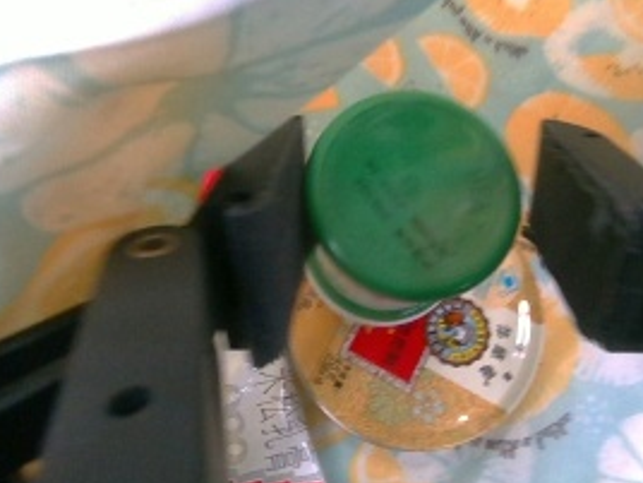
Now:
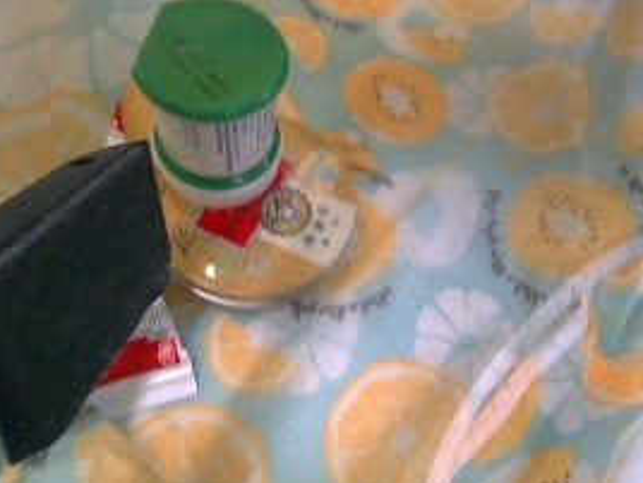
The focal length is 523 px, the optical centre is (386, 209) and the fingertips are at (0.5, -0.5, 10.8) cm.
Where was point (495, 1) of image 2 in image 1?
out of view
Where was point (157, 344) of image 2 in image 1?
out of view
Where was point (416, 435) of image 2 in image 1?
out of view
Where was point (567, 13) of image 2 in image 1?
out of view
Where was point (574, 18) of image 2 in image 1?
out of view
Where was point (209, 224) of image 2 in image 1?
[366, 349]
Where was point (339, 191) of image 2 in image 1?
[522, 303]
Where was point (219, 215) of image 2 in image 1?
[377, 335]
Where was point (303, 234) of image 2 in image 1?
[480, 364]
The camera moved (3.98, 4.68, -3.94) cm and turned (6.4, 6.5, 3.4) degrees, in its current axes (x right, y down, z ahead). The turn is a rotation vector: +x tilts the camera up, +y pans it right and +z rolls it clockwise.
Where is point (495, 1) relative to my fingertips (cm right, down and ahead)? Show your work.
Same point in image 1: out of view, so can't triangulate
Estimated depth ≈ 26.0 cm
Right of the camera = (x − centre x) × depth / focal length = (495 − 386) × 26.0 / 523 = 5.4 cm
Down from the camera = (y − centre y) × depth / focal length = (1 − 209) × 26.0 / 523 = -10.3 cm
From the fingertips = (right, down, depth) − fingertips = (5.4, -10.3, 26.0) − (0.5, -0.5, 10.8) = (4.9, -9.8, 15.2) cm
Between the fingers? no
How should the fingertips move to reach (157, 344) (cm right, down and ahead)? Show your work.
Same point in image 1: out of view, so can't triangulate
Estimated depth ≈ 16.1 cm
Right of the camera = (x − centre x) × depth / focal length = (157 − 386) × 16.1 / 523 = -7.0 cm
Down from the camera = (y − centre y) × depth / focal length = (344 − 209) × 16.1 / 523 = 4.2 cm
From the fingertips = (right, down, depth) − fingertips = (-7.0, 4.2, 16.1) − (0.5, -0.5, 10.8) = (-7.5, 4.7, 5.3) cm
Between the fingers? no
